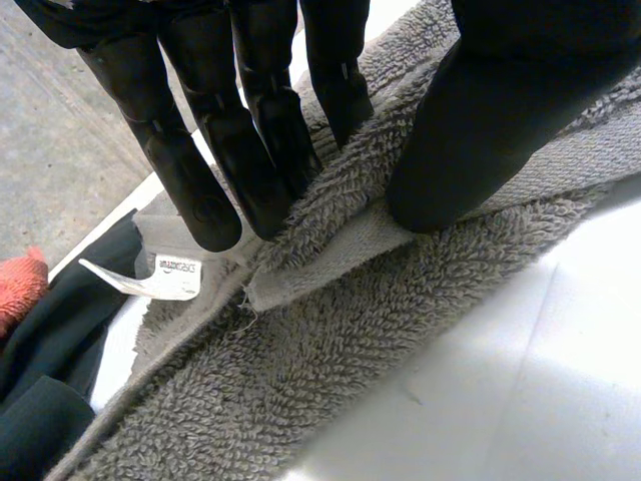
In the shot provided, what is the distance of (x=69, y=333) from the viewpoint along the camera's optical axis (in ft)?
0.694

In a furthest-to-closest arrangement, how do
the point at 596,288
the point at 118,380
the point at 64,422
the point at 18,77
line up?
the point at 18,77 > the point at 118,380 > the point at 64,422 > the point at 596,288

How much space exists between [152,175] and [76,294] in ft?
1.182

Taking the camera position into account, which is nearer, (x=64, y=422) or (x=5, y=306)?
(x=64, y=422)

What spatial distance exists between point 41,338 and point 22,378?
20 mm

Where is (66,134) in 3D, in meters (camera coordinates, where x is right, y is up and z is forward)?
(-0.319, 0.137, 0.488)

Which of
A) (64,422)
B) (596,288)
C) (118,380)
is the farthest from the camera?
(118,380)

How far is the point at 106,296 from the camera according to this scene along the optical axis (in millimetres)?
231

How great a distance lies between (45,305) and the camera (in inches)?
8.23

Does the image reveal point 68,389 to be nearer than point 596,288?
No

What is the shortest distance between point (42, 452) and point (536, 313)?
0.569 ft

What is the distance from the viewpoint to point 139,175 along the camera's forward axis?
1.801 feet

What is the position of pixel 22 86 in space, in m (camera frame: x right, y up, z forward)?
(-0.350, 0.184, 0.457)

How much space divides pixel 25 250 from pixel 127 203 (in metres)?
0.126

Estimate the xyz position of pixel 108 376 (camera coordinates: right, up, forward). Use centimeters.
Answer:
(-10.6, -6.6, 19.4)

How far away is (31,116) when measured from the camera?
18.24 inches

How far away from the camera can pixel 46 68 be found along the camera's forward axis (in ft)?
1.546

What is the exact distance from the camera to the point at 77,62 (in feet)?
1.616

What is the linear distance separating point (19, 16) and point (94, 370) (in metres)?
0.473

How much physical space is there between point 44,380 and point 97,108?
458 millimetres

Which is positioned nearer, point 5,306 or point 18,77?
point 5,306

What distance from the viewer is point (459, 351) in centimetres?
10.0

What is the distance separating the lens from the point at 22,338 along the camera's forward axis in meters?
0.197
